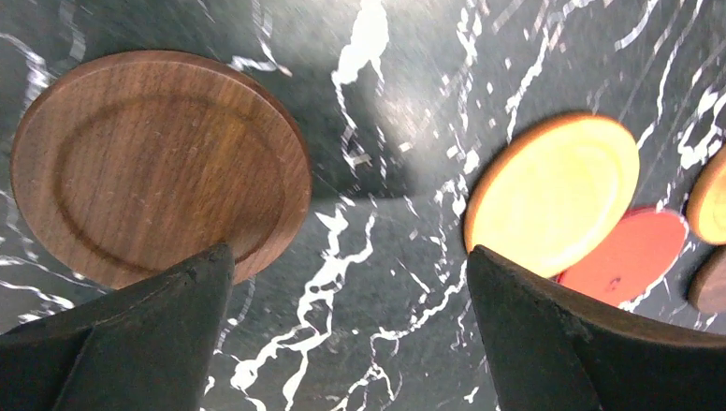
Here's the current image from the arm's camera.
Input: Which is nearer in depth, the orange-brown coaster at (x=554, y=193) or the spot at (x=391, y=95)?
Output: The spot at (x=391, y=95)
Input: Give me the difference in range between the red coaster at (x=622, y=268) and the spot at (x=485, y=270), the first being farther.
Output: 116mm
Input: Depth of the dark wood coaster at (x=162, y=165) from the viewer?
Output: 123mm
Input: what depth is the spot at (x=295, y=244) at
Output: 165mm
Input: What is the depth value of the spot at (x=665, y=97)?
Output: 184mm
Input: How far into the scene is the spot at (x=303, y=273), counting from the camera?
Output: 174mm
